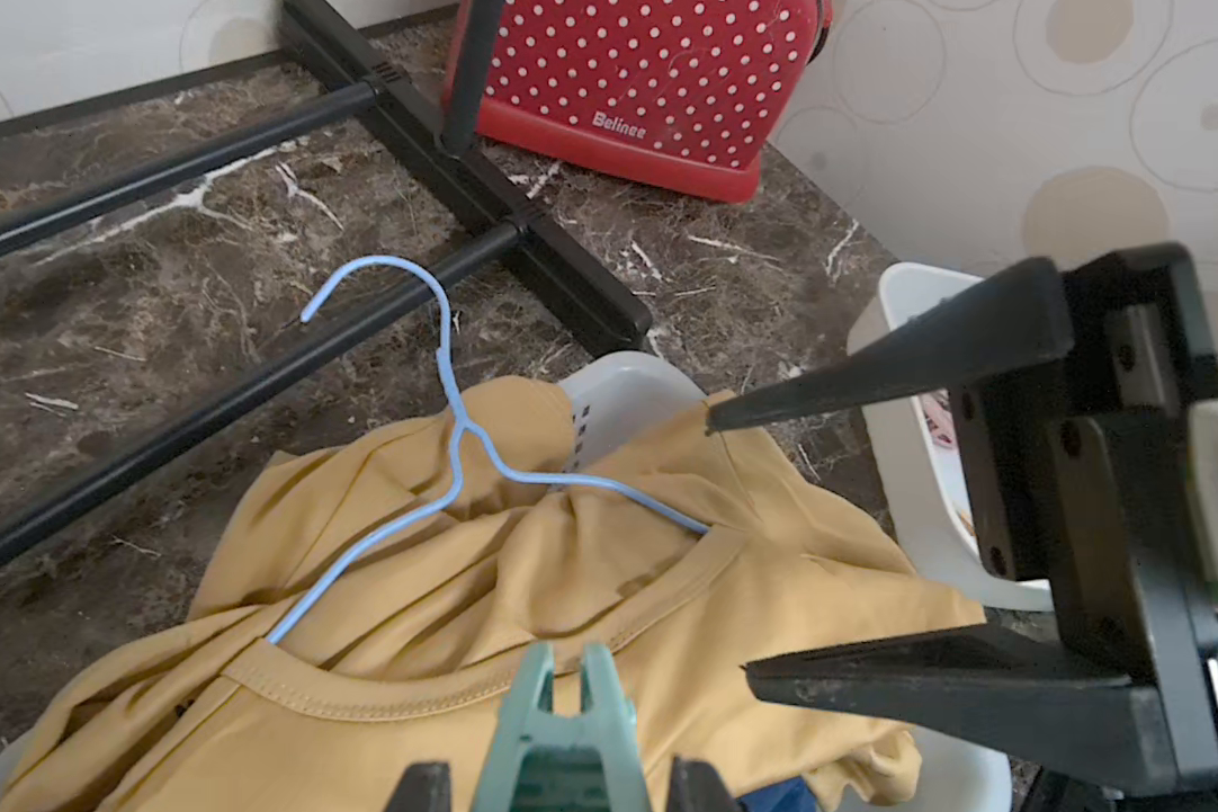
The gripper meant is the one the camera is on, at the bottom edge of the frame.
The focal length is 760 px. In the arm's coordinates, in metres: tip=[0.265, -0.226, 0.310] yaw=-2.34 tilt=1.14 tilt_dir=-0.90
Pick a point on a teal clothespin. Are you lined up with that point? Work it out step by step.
Teal clothespin: at (561, 784)
Going straight down, the gripper lands at: (558, 800)
Offset right in the picture ≈ 0.000 m
Offset up in the picture ≈ 0.001 m
Picture right, in the arm's axes = (cos(yaw), sin(yaw)) = (cos(-2.34), sin(-2.34)) = (-0.696, -0.718)
Picture up, in the arm's axes = (-sin(yaw), cos(yaw)) = (0.718, -0.696)
Move = offset right * picture right + offset up * picture up = 0.000 * (-0.696, -0.718) + 0.001 * (0.718, -0.696) = (0.001, -0.001) m
Target = tip + move = (0.265, -0.226) + (0.001, -0.001) = (0.266, -0.227) m
Length of the move = sqrt(0.001^2 + (-0.001)^2) = 0.001 m
Lined up (within 0.02 m)? 0.001 < 0.02, so yes
